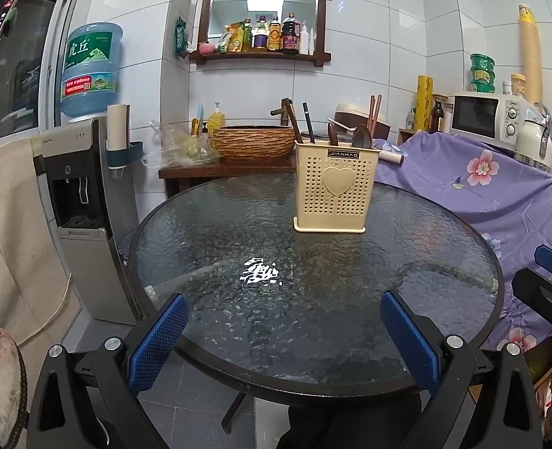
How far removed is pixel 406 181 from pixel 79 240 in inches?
53.71

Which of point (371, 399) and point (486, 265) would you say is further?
point (486, 265)

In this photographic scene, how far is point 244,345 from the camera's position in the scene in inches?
8.32

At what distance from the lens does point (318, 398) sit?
157mm

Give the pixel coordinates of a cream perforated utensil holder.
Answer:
(335, 188)

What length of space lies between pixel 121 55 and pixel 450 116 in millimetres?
1637

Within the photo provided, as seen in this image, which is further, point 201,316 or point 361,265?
point 361,265

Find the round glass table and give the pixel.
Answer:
[215, 234]

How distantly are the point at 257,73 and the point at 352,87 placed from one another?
56.0 centimetres

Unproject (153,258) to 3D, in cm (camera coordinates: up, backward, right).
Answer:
(-5.3, -33.9, -19.3)

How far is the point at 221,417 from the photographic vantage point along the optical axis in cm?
63.1

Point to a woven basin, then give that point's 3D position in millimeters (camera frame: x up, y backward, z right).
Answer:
(254, 142), at (321, -905, -85)

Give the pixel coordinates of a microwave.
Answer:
(485, 117)

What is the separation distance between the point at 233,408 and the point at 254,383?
62.6cm

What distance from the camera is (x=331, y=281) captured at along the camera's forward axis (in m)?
0.307

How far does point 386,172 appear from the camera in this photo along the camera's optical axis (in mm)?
901

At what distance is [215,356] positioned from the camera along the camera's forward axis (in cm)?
19.5

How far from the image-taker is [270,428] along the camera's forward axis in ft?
1.897

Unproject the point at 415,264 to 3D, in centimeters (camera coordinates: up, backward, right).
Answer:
(-6.5, -33.3, 22.3)

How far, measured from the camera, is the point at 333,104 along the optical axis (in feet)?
4.067

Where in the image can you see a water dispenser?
[86,195]

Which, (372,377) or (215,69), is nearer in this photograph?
(372,377)
